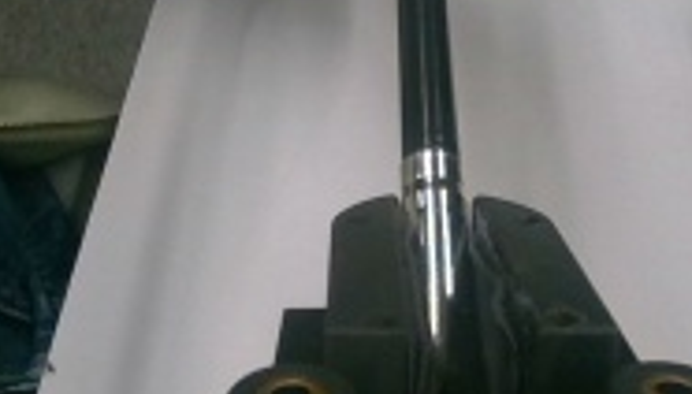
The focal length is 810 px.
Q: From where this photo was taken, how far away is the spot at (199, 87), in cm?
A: approx. 29.4 centimetres
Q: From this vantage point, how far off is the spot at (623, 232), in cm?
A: approx. 26.1 centimetres
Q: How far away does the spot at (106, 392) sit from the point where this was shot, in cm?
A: approx. 22.5 centimetres
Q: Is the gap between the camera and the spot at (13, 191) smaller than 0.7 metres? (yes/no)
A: yes
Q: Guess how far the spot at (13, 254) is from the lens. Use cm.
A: approx. 28.7 centimetres
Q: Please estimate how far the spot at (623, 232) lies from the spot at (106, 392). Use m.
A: approx. 0.167 metres
